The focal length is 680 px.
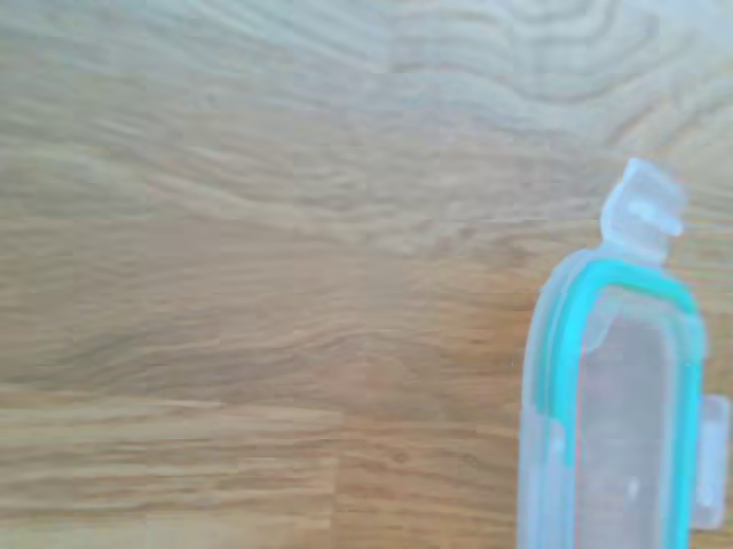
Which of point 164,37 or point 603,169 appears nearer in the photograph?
point 164,37

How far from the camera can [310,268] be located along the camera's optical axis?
199 mm

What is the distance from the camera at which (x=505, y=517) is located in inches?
8.89

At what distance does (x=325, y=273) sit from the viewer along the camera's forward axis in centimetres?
20.1

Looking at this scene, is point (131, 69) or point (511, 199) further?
point (511, 199)

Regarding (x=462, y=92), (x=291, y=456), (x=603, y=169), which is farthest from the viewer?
(x=603, y=169)

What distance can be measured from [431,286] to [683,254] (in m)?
0.107

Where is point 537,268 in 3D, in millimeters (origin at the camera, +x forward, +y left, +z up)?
(232, -54, 4)

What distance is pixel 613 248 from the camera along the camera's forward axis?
24.4 centimetres

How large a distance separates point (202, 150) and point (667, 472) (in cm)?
19.5

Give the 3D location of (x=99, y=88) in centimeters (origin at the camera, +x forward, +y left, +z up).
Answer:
(17.5, 7.0, 4.8)

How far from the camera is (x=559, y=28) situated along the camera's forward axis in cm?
23.4

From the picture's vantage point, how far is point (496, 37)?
0.734 ft

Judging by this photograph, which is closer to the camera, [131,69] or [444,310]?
[131,69]

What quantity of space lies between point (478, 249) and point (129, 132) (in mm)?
110

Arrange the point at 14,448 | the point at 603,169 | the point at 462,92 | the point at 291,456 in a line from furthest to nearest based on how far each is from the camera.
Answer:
the point at 603,169 > the point at 462,92 > the point at 291,456 > the point at 14,448

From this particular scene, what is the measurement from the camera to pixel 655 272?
0.812ft

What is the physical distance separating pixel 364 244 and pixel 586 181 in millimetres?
87

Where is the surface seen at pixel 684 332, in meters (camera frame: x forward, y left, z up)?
(0.252, -0.112, -0.019)

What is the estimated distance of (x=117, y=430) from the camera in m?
0.179

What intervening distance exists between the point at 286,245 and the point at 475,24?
0.095m

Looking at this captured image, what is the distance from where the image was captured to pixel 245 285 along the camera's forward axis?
19.1 cm

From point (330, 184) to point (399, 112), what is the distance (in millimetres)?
32
